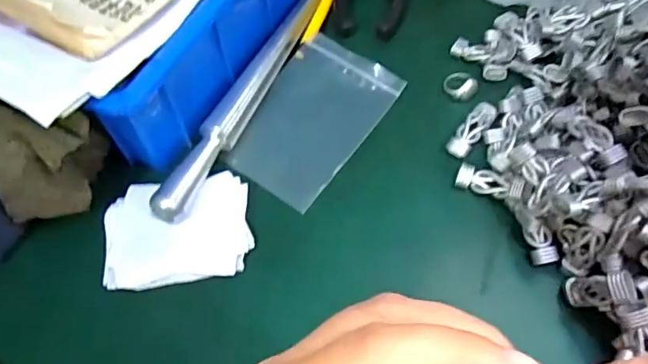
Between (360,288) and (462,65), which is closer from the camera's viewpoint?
(360,288)

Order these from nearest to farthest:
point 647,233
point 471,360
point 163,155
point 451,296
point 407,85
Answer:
point 471,360
point 647,233
point 451,296
point 163,155
point 407,85

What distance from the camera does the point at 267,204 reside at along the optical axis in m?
0.332

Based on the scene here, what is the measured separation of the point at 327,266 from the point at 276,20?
18.6cm

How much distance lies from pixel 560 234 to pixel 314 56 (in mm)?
202

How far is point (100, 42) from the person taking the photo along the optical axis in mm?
274

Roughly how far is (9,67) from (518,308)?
11.53 inches

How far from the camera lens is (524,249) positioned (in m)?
0.314

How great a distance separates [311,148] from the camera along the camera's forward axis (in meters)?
0.358

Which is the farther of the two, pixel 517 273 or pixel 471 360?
pixel 517 273

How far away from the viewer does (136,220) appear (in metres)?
0.320

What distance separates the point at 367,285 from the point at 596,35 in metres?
0.213

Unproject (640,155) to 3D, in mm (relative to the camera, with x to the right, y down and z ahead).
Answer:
(177, -15, 303)

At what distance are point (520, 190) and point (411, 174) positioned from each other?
66 millimetres

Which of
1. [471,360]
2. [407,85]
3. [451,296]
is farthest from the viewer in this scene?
[407,85]

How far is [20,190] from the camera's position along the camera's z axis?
0.291 metres

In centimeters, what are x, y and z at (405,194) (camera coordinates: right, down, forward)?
(5.0, 0.8, 33.6)

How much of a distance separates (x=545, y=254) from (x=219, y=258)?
18.3 cm

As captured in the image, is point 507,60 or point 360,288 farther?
point 507,60

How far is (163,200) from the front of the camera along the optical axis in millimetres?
307

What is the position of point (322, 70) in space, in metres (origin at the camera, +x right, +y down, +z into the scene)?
(-0.001, -0.080, 0.386)

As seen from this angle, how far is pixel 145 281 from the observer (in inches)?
12.06

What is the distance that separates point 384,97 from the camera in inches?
14.67
